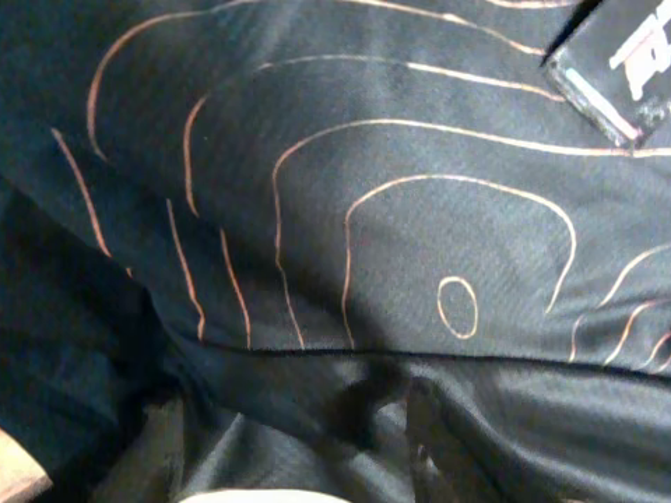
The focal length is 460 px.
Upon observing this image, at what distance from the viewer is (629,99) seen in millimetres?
100

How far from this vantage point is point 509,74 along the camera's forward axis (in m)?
0.094

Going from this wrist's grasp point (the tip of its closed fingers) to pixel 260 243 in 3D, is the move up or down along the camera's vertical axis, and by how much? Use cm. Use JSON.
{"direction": "up", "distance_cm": 3.6}

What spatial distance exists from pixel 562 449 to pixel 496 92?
0.094m

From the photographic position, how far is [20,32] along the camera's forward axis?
0.068 metres

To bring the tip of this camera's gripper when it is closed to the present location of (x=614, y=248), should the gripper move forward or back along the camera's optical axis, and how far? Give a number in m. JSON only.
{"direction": "forward", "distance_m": 0.023}

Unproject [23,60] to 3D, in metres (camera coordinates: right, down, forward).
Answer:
(-0.050, -0.031, 0.068)

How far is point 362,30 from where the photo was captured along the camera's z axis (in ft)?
0.279

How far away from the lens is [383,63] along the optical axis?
0.086 metres

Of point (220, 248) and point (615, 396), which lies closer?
point (220, 248)

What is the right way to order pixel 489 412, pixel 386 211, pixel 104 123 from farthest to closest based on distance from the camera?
pixel 489 412, pixel 386 211, pixel 104 123

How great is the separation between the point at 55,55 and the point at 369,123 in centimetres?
5.5

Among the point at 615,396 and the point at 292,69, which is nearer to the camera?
the point at 292,69

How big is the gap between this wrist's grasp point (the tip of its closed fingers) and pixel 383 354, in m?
0.024

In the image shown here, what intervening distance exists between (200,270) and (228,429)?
44mm

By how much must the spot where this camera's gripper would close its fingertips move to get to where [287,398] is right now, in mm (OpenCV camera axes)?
(-2, -2, 4)

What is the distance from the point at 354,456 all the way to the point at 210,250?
0.061 metres

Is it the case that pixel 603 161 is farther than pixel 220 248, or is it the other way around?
pixel 603 161

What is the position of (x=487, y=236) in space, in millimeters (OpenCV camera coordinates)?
(33, -3, 104)

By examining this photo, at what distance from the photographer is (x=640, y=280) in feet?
0.405

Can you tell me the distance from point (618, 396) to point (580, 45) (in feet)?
0.292

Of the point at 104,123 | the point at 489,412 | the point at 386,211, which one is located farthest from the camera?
the point at 489,412

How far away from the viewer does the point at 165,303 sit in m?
0.085

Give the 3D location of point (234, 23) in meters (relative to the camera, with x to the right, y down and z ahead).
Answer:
(-0.018, -0.040, 0.078)

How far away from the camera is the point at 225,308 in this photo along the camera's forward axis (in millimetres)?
88

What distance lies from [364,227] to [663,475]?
0.391 ft

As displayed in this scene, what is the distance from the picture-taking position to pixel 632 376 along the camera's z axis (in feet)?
0.419
